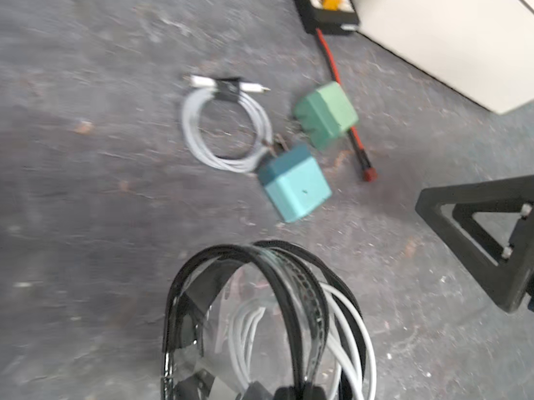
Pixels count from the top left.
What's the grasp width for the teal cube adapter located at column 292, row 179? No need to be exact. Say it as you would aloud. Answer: Forty-six millimetres.
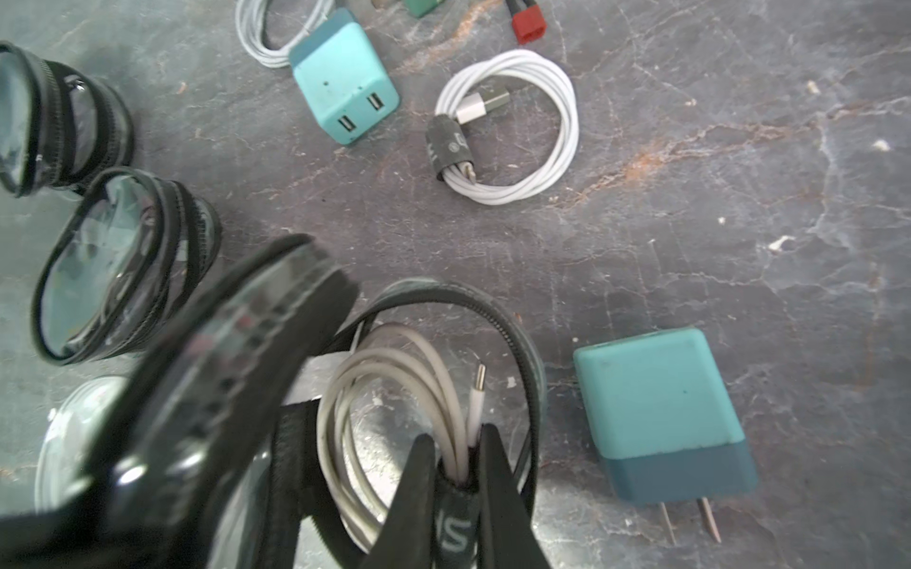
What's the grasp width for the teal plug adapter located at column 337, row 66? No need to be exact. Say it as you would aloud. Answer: Forty-one millimetres.
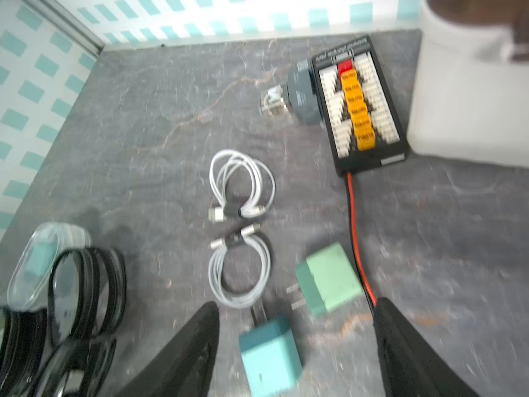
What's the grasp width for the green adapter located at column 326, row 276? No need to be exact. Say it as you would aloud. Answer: Forty-five millimetres.
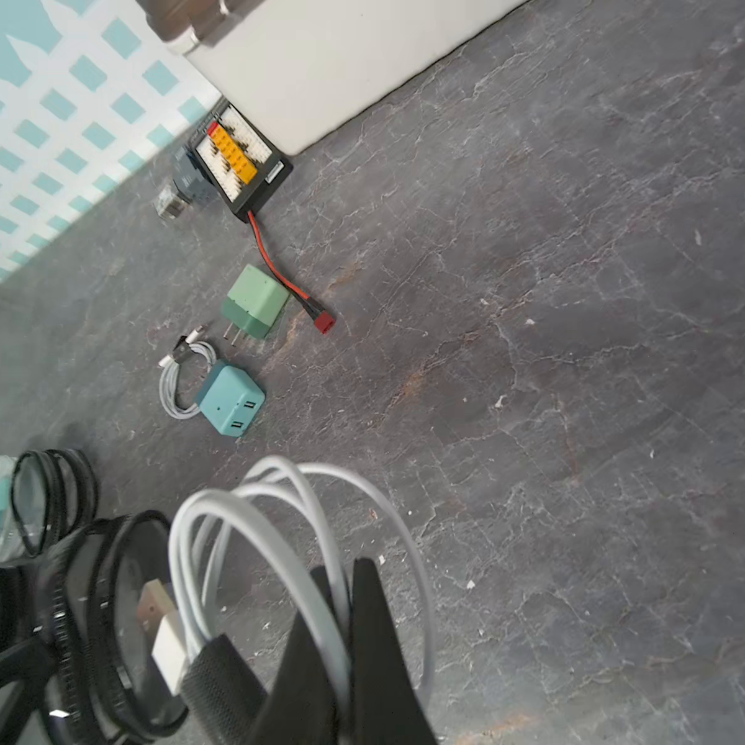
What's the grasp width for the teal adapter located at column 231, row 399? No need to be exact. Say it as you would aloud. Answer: Forty-nine millimetres.
